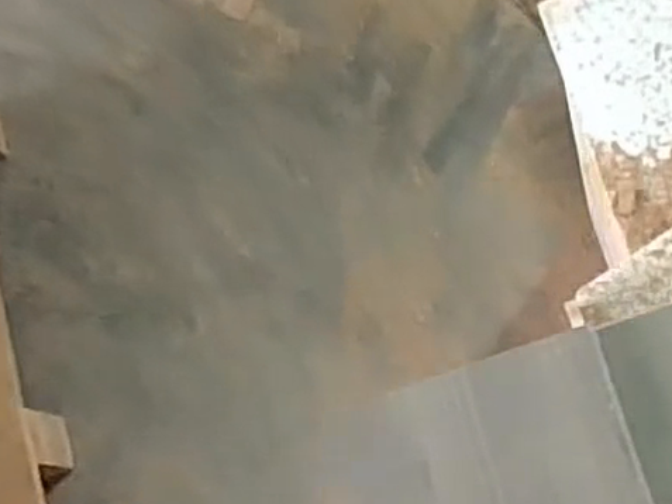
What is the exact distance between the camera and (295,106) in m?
1.63

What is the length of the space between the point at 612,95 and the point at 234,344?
828 millimetres

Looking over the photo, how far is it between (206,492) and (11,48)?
2.659ft

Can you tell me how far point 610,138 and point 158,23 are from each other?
1039 mm

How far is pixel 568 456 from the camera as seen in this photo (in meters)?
0.43

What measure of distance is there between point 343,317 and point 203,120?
0.41 m

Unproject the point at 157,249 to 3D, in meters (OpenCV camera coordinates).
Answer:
(-0.278, 0.004, 1.639)

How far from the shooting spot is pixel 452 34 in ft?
5.20

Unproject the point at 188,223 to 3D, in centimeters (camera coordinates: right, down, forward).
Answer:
(-22.9, -3.9, 163.9)

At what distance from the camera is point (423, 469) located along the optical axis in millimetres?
449

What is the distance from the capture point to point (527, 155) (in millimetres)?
1483

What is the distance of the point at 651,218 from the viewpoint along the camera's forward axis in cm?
85.8

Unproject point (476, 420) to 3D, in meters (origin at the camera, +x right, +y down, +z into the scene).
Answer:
(0.067, 0.080, 0.450)

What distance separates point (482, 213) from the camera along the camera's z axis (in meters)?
1.49

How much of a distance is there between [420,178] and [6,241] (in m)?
0.66

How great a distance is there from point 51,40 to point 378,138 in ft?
1.93

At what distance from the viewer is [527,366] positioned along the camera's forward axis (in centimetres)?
44.9

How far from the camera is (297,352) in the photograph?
152.8 cm
